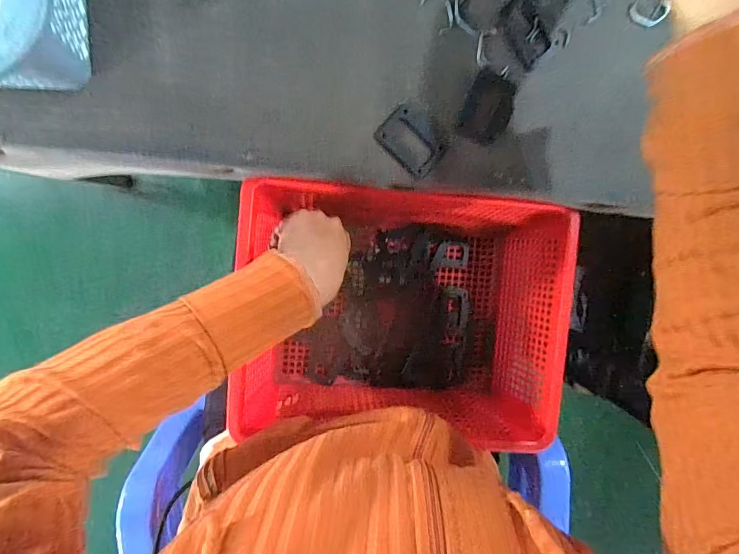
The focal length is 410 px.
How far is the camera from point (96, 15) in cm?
29.1

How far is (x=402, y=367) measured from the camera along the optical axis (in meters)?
0.463

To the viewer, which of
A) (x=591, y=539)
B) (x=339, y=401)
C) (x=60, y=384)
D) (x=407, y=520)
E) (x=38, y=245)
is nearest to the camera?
(x=407, y=520)

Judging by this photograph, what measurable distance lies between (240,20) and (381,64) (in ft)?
0.352

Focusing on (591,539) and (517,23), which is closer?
(517,23)

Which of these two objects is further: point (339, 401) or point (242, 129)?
point (339, 401)

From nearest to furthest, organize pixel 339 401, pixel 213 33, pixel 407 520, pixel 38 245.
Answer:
pixel 407 520
pixel 213 33
pixel 339 401
pixel 38 245

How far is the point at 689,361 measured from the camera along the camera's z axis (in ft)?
0.805

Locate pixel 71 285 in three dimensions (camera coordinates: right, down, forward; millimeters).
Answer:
(-656, 19, 915)

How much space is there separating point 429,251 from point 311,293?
0.191 meters

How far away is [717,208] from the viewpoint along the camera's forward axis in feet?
0.717

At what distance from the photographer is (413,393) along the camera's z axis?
1.490ft

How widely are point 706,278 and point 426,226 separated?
26.5cm

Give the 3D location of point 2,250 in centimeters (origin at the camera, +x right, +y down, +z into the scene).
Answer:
(-81.2, -5.8, 92.0)

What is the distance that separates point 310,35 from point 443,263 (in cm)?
26.2

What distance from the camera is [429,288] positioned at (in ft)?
1.531

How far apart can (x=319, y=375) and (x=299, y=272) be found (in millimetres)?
188

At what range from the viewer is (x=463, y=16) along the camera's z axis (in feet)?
1.045

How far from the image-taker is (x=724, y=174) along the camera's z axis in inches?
8.33

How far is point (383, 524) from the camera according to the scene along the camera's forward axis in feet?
0.645

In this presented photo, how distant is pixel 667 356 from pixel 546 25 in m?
0.260

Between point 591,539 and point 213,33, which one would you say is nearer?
point 213,33

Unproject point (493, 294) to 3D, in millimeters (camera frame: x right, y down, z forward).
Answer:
(143, 20, 477)
